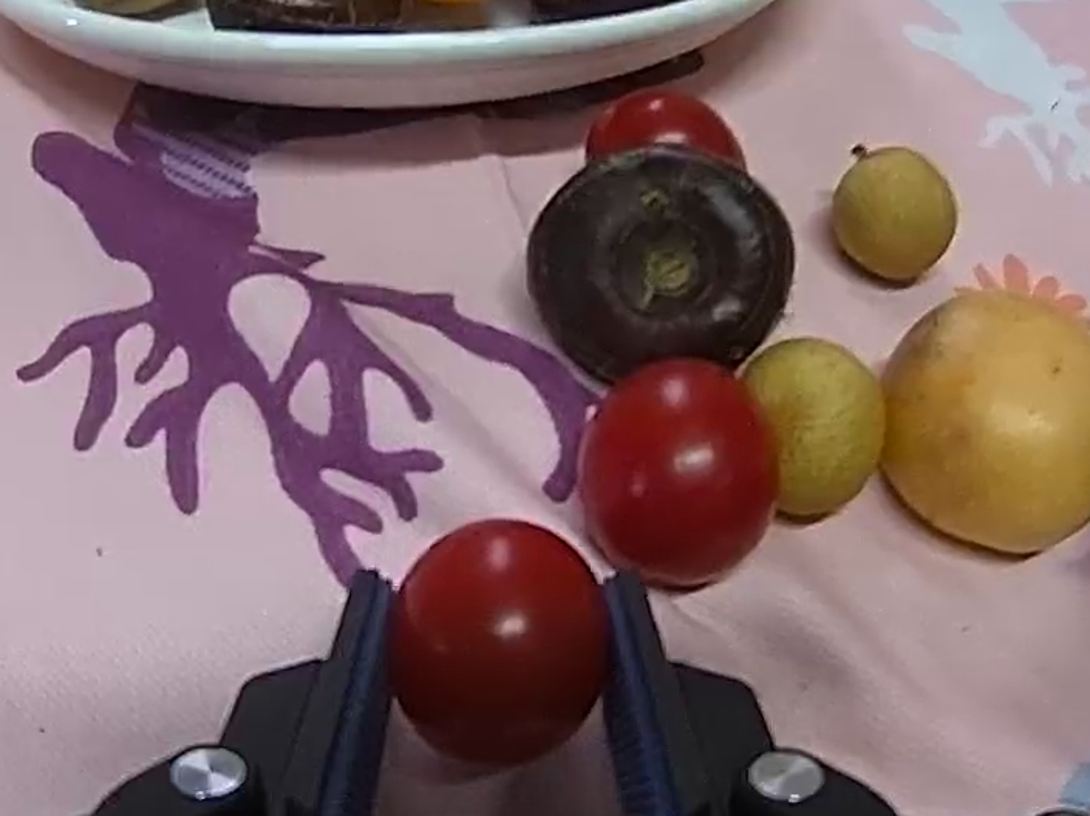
Someone sees this photo reflected in a mirror. Which half, left or right, should they look at to find the large round yellow fruit located at (1004, 422)?
left
Suppose I rotate this shot 90° clockwise to make it portrait. Will the large round yellow fruit located at (1004, 422) sit higher or lower in the frame than the dark purple flat fruit located at (659, 260)?
lower
Is a right pan the correct fix for the small yellow-green fruit located at (818, 425) being off-centre?
yes
Moving the small round red tomato located at (497, 665) only sideways to close the gap with the small yellow-green fruit located at (818, 425), does it go right or left?
right
Trimming the image upward from its lower edge, which of the large round yellow fruit located at (1004, 422) or the small round red tomato located at (497, 665) is the first to be trimmed off?
the small round red tomato
